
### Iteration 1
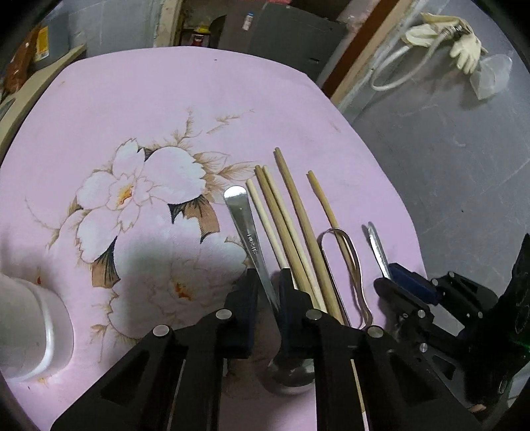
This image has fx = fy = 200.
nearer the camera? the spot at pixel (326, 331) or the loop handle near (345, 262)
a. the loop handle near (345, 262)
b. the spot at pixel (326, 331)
b
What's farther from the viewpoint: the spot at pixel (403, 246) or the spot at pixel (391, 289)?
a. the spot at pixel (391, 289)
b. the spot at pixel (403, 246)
b
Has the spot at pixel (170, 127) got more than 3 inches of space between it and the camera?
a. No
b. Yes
b
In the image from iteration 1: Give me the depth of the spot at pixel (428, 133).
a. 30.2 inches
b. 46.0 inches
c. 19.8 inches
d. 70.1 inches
c

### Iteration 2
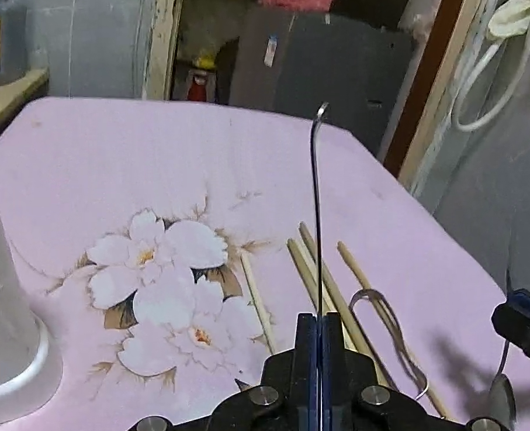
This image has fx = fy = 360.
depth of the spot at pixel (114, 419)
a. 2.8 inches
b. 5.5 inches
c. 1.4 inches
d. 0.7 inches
b

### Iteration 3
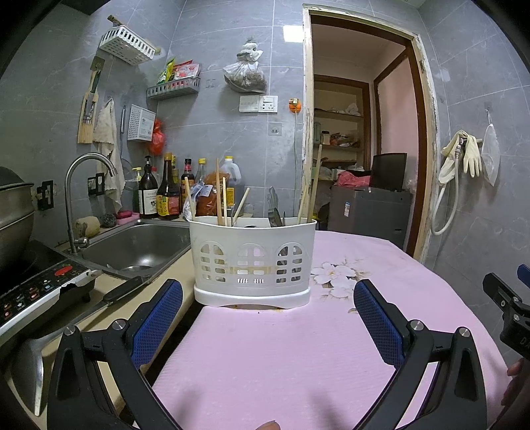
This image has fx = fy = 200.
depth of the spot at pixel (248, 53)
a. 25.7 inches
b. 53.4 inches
a
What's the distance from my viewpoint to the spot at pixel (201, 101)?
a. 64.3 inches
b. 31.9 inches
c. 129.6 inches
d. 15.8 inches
b
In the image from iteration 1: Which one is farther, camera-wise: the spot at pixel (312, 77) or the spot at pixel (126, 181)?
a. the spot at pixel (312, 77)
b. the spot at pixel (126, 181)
a
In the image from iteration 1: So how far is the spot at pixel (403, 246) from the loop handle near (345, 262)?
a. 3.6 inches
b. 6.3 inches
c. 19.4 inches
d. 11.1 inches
a
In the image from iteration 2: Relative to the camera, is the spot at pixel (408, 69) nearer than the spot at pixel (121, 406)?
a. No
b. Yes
a
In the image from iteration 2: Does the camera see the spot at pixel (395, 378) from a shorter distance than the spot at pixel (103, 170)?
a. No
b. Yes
b
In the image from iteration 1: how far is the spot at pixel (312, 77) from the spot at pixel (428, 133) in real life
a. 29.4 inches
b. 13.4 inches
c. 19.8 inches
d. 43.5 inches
a
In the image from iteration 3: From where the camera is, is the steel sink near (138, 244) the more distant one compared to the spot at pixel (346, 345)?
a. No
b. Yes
b
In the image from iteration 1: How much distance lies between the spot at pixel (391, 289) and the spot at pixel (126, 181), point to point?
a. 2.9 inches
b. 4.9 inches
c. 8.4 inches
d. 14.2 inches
c
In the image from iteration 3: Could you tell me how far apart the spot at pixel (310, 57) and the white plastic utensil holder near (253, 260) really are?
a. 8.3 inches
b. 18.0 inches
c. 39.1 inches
c
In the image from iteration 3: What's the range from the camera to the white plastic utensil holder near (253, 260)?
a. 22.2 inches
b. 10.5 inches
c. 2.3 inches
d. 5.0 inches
b
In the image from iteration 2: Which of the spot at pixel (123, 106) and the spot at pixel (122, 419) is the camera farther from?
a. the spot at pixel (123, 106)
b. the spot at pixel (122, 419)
a
